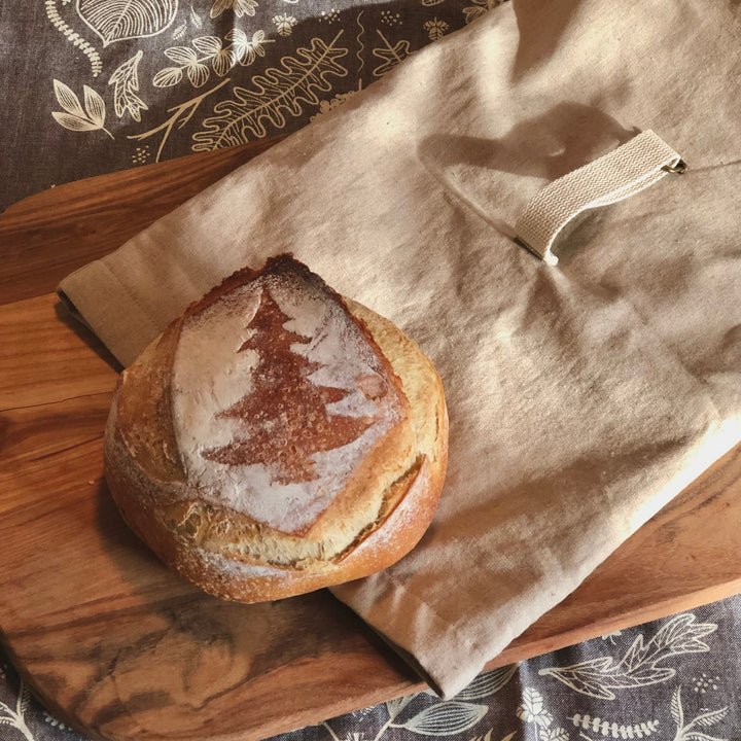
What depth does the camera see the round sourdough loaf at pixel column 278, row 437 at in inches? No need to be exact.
26 in
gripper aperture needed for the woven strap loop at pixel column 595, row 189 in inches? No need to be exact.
1 in
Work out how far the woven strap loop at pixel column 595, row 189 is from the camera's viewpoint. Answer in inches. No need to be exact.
32 in
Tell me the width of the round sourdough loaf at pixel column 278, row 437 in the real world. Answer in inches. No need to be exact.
7 in
